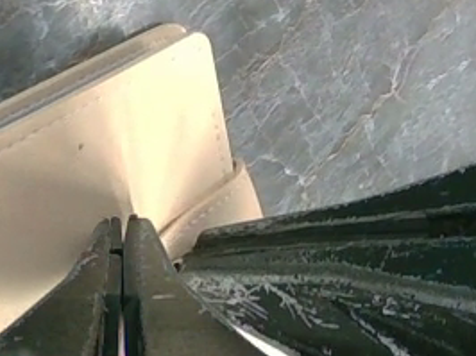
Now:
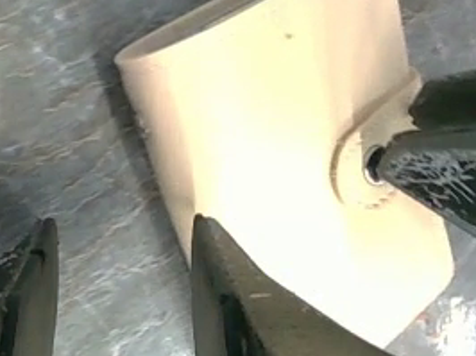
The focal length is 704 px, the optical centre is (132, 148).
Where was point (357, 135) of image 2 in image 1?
moved
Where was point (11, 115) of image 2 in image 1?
out of view
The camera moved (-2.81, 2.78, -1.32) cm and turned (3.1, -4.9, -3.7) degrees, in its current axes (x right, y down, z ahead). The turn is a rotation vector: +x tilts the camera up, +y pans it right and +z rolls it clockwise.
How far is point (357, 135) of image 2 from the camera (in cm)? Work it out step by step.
Same point in image 1: it moved, so can't triangulate
Depth ~ 17.3 cm
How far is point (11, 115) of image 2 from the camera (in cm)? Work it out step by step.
Same point in image 1: out of view, so can't triangulate
Depth ~ 14.4 cm
